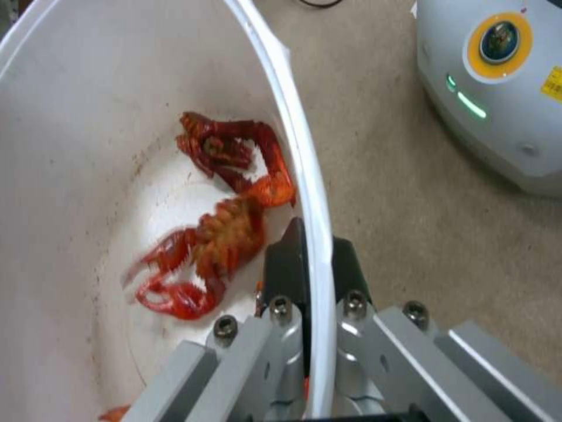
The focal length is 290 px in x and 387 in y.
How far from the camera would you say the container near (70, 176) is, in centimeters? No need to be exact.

Estimated at 21 cm.

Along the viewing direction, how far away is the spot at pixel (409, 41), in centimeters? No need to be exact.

I'd say 75 cm.

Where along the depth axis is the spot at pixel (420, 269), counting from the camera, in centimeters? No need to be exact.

Its depth is about 67 cm.

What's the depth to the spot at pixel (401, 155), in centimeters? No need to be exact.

The depth is 72 cm.

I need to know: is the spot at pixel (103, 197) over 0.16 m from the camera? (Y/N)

Y

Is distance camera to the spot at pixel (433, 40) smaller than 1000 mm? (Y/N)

Y

